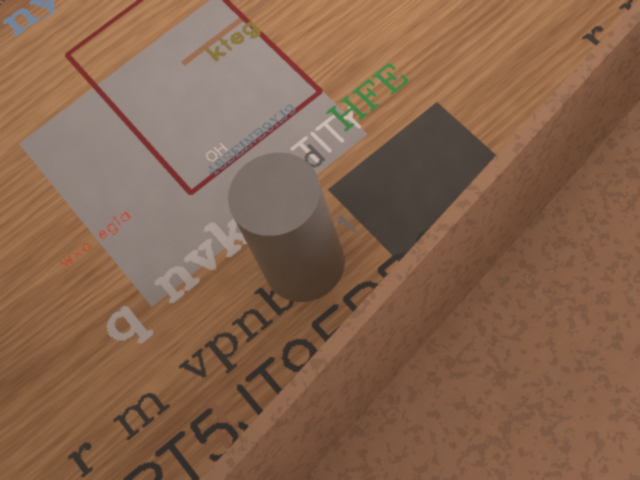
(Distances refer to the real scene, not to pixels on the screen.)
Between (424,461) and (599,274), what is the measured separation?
0.107 meters

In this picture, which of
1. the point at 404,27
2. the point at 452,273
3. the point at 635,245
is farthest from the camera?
the point at 404,27

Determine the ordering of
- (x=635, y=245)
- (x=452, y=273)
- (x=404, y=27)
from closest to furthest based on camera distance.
(x=452, y=273) → (x=635, y=245) → (x=404, y=27)

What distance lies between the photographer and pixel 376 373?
420 millimetres

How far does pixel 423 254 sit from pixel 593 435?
105mm

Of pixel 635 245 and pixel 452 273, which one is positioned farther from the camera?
pixel 635 245

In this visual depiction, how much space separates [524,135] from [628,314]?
0.307 ft

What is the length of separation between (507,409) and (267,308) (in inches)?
4.44

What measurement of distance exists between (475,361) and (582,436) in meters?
0.051

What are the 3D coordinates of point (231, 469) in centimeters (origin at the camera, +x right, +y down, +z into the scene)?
(-3.0, 7.7, 36.2)

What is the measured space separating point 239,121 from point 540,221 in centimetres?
15.2

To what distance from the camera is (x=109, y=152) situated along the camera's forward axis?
1.704ft

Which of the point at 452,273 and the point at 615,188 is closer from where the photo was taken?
the point at 452,273

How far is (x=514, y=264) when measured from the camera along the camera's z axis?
1.492 ft

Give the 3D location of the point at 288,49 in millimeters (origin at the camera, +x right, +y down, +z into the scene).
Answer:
(-15, -94, 528)

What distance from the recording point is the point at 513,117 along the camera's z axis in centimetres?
49.1

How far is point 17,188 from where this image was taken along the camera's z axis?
51.9cm

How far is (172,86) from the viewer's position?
0.530m

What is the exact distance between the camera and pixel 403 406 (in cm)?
43.6

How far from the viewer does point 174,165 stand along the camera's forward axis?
1.673ft

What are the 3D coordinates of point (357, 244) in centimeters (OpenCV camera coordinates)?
(1.7, 0.2, 47.6)

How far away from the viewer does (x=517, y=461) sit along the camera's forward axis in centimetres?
41.9

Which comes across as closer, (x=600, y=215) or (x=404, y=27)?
(x=600, y=215)
